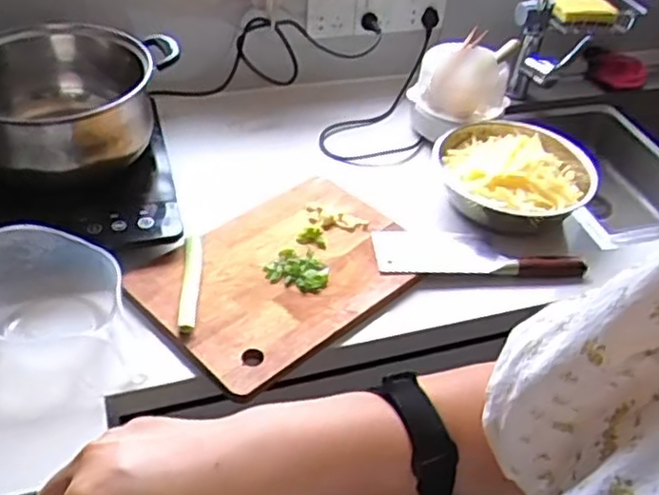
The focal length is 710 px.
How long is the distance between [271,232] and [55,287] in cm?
28.2

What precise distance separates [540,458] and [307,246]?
2.031ft

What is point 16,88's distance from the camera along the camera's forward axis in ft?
3.33

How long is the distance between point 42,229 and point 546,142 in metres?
0.72

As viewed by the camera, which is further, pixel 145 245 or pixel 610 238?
pixel 610 238

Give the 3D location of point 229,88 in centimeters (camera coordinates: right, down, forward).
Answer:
(-17.1, -27.4, 121.7)

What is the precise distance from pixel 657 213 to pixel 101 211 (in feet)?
3.06

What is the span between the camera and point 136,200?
3.160 feet

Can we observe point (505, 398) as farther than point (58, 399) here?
No

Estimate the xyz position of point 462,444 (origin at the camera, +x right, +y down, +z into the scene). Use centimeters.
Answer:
(7.4, 10.9, 39.1)

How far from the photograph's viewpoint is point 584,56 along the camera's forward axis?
4.253 feet

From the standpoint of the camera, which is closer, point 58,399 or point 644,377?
point 644,377

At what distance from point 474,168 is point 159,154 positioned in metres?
0.49

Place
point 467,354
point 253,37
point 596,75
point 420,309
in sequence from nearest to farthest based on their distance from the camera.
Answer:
1. point 420,309
2. point 467,354
3. point 253,37
4. point 596,75

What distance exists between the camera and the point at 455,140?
1082 millimetres

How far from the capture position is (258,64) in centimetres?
117.4

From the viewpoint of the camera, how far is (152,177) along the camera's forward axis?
100.1 centimetres

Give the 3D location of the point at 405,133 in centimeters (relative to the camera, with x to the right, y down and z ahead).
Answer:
(12.5, -18.7, 116.5)

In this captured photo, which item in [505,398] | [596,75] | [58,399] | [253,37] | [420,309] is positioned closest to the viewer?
[505,398]

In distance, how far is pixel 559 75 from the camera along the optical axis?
1.28 m

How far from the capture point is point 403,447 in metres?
0.38

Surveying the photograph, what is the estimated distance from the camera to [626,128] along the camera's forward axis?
130.8 cm

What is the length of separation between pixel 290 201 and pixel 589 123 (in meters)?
0.62
